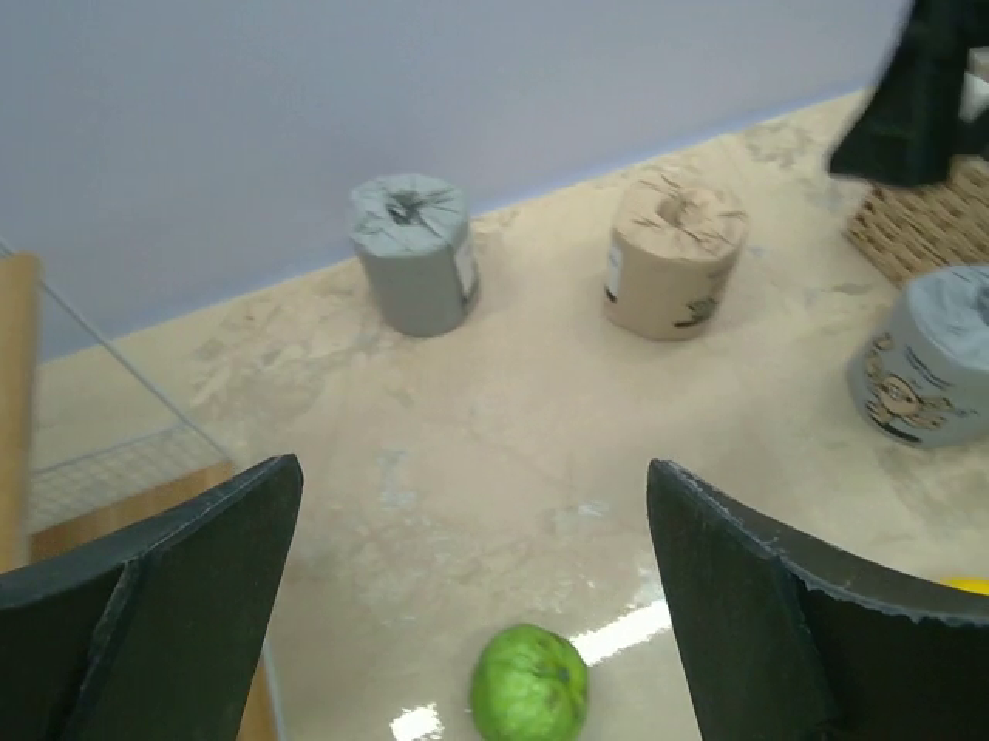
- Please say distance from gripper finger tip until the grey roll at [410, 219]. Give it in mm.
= 395
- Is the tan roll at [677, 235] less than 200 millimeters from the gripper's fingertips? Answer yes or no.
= no
